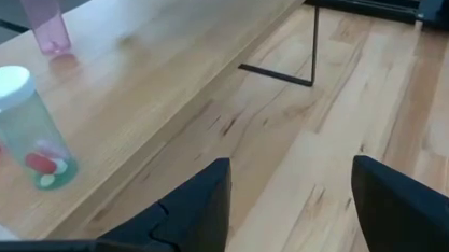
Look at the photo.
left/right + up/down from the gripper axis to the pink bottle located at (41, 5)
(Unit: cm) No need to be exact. 17 centimeters left / 4 centimeters up
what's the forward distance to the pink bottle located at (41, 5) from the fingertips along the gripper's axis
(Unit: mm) Approximately 167 millimeters
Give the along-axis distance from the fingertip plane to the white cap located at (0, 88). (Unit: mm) Approximately 44 millimeters
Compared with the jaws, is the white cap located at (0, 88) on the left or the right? Left
